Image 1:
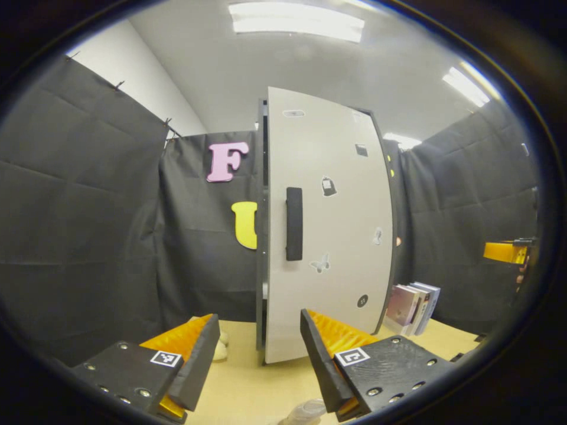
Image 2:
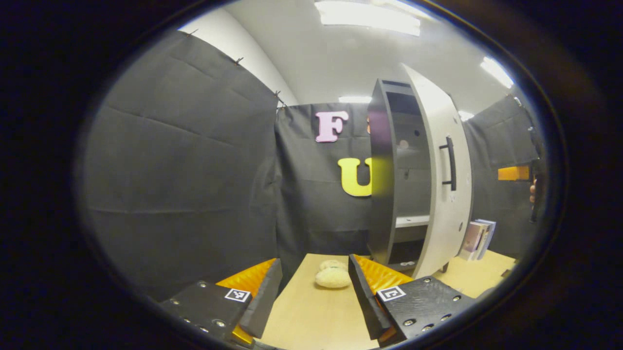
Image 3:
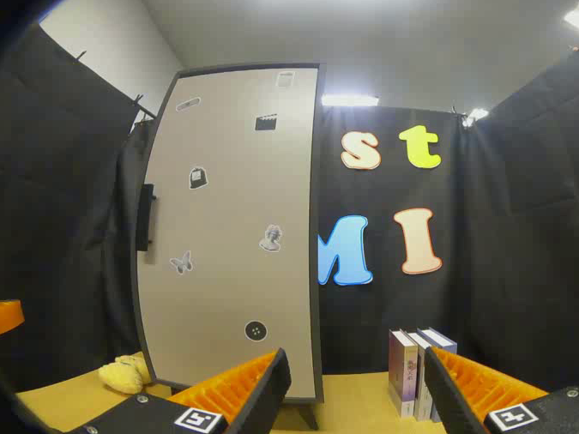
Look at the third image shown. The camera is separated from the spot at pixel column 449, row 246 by 3 feet.
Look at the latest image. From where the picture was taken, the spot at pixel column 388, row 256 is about 4 feet away.
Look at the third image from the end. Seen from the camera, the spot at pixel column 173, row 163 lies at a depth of 4 feet.
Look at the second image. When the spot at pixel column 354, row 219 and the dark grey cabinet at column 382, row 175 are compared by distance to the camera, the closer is the dark grey cabinet at column 382, row 175.
